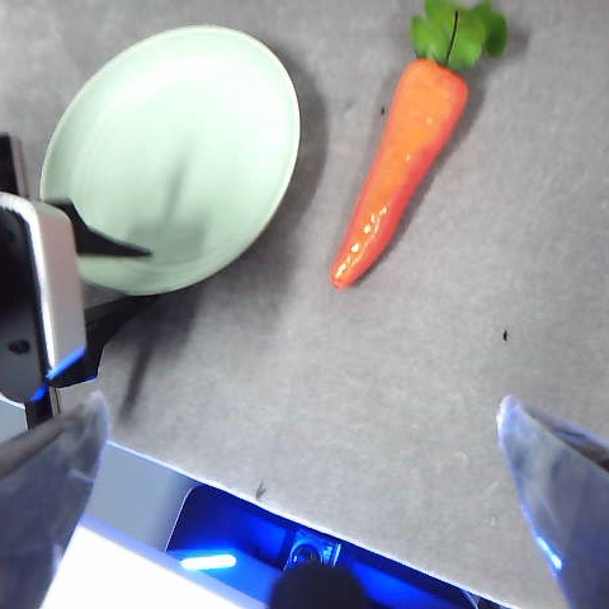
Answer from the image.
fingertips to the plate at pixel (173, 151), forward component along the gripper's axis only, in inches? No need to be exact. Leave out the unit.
12
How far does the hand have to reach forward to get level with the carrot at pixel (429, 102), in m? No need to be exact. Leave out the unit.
0.23
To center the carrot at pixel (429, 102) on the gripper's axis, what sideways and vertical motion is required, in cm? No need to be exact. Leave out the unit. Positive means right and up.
(+7, +6)
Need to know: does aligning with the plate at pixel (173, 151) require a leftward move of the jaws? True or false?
True.
